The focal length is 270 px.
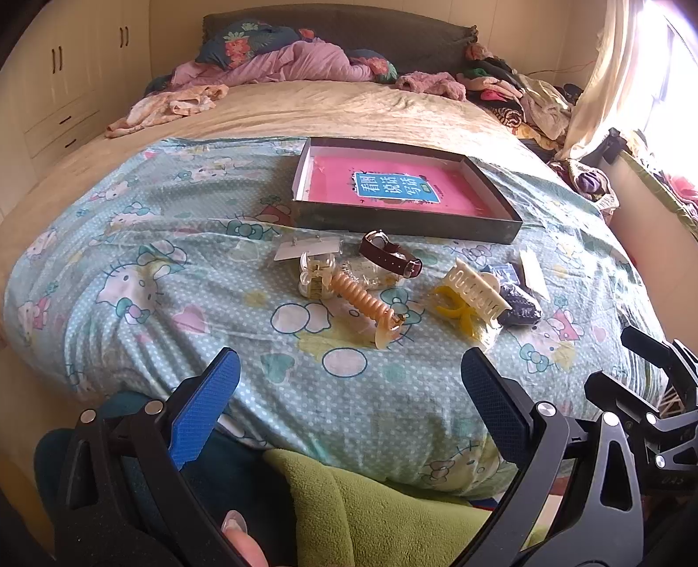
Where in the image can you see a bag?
(520, 302)

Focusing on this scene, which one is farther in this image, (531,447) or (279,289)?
(279,289)

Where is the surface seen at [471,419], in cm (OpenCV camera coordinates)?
(10.3, 11.6, 19.2)

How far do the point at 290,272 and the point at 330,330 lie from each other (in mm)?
74

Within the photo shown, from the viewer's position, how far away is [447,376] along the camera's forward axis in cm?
21.0

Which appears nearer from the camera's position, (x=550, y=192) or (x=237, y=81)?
(x=550, y=192)

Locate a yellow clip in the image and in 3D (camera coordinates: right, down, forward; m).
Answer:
(454, 312), at (0.100, 0.028, 0.244)

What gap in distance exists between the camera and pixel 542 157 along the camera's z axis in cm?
132.3

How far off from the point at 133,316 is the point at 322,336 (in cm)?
19.6

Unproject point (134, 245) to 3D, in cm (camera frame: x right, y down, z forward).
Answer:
(-26.2, -4.5, 25.3)

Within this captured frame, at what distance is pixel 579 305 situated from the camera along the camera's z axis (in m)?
0.270

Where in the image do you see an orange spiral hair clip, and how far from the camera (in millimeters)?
[364, 302], 229 millimeters

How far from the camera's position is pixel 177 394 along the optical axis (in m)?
0.071

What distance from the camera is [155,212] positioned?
0.313 meters

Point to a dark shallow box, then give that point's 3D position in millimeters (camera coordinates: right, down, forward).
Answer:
[406,226], at (66, -66, 304)

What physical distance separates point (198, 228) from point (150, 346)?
14.7 centimetres

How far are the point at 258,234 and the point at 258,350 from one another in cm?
13.2

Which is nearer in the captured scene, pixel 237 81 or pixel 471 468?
pixel 471 468

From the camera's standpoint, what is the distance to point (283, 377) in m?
0.200

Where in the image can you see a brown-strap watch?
(390, 254)

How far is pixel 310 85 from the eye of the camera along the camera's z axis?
103.8 cm

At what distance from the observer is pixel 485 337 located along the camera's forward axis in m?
0.230
